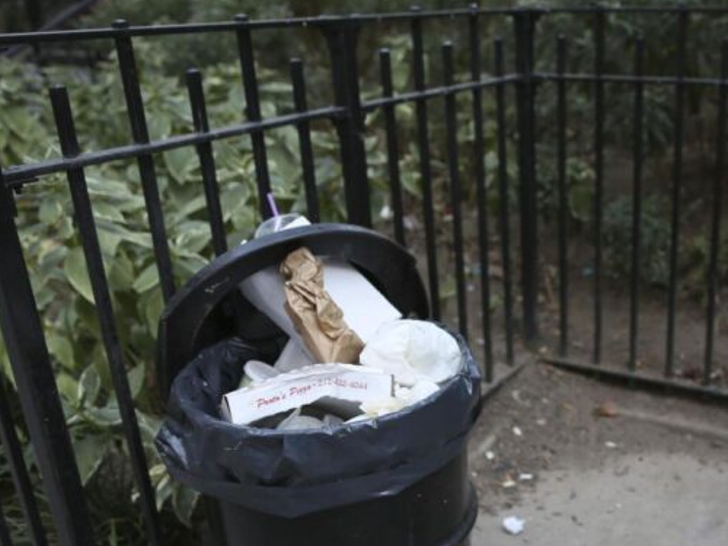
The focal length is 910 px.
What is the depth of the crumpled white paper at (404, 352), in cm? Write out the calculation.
Edges: (360, 355), (462, 355)
Real size ~ 22.2 cm
Apparent size = 462 - 360 = 102 px
Distance = focal length * real size / apparent size = 910 * 22.2 / 102 = 198.1 cm
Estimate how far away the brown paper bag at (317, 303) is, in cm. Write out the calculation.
Edges: (294, 250), (353, 363)
Real size ~ 27.1 cm
Apparent size = sqrt((353 - 294)**2 + (363 - 250)**2) = 127 px
Distance = focal length * real size / apparent size = 910 * 27.1 / 127 = 194.2 cm
